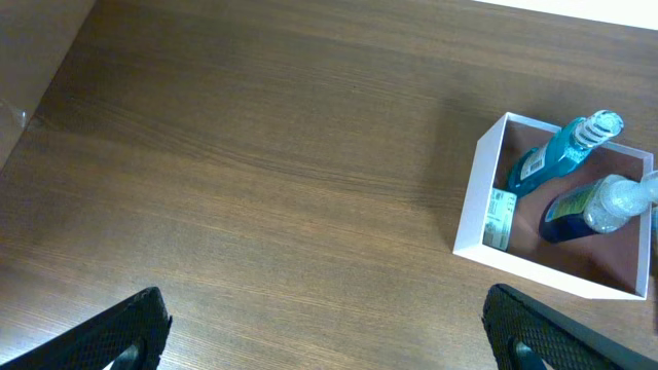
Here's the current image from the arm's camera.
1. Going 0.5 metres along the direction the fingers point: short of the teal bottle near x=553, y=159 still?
no
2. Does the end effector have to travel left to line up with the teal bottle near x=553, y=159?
no
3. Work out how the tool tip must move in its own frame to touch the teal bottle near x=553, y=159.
right 0.272 metres, down 0.077 metres, forward 0.308 metres
